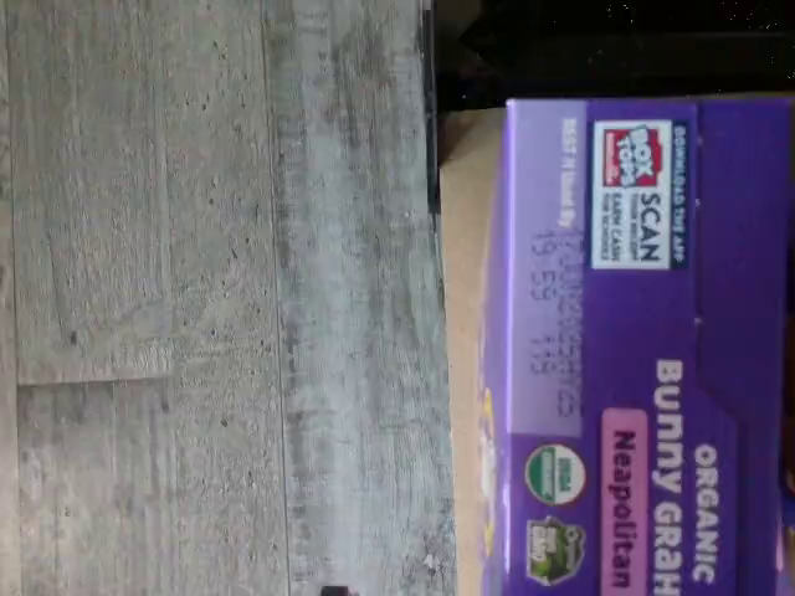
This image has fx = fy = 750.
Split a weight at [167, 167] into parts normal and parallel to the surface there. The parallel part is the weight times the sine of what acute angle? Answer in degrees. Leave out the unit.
0
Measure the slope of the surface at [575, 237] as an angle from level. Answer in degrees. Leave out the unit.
6
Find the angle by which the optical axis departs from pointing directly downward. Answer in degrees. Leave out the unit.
5
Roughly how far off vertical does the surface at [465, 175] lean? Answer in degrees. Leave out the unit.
86
